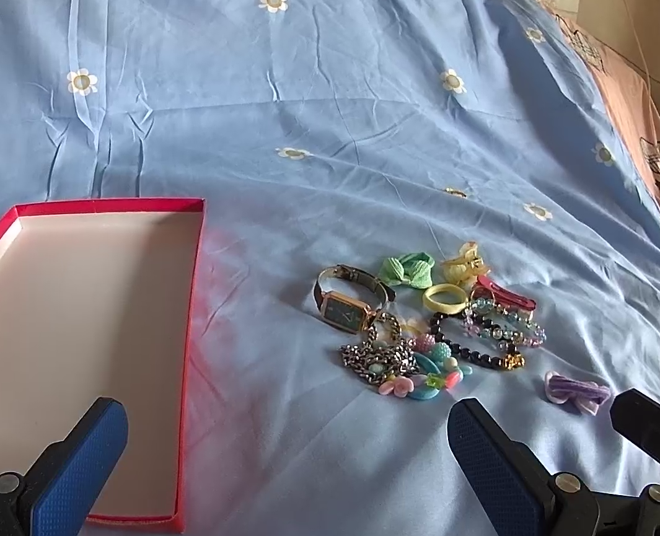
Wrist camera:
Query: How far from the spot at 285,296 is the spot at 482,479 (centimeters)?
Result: 21.7 centimetres
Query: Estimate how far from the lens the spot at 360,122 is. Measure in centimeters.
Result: 53.9 centimetres
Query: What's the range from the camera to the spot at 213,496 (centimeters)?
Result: 15.6 centimetres
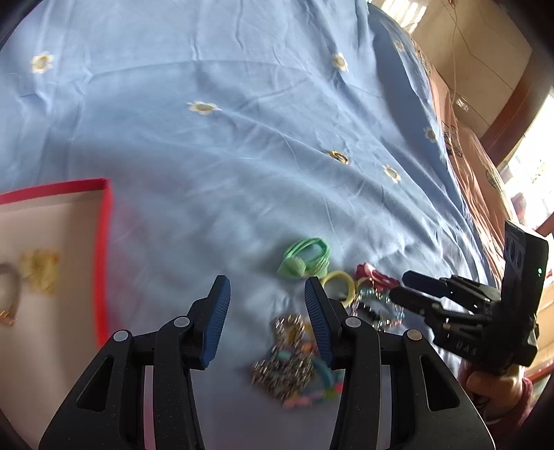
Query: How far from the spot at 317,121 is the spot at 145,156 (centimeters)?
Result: 28.1 centimetres
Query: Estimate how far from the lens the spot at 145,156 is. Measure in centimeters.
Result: 18.9 centimetres
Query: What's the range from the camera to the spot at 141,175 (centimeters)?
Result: 18.3 centimetres
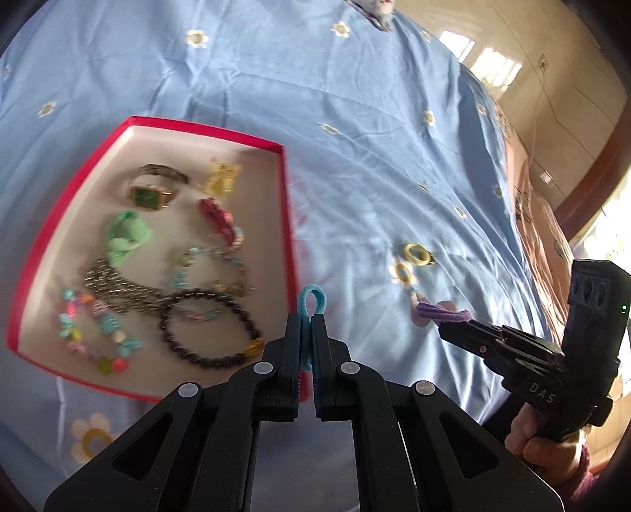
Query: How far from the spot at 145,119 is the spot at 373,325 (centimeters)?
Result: 34.5 centimetres
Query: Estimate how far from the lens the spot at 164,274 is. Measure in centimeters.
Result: 16.1 centimetres
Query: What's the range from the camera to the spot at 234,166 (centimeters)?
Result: 22.3 centimetres
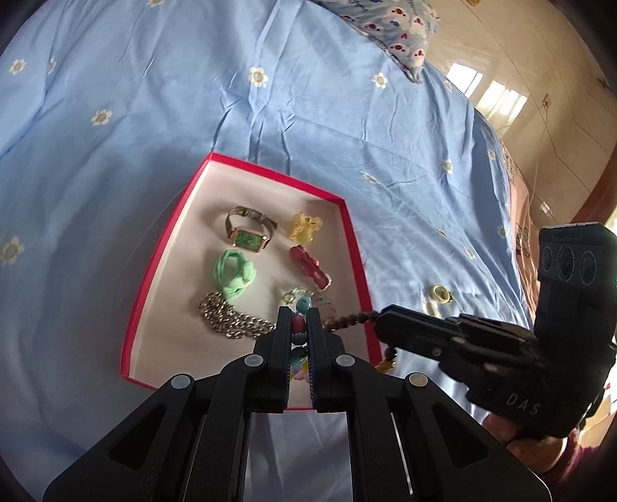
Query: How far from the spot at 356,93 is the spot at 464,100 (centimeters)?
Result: 49.3 centimetres
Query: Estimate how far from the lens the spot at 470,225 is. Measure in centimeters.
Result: 61.8 centimetres
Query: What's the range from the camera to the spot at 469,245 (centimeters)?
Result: 55.4 centimetres
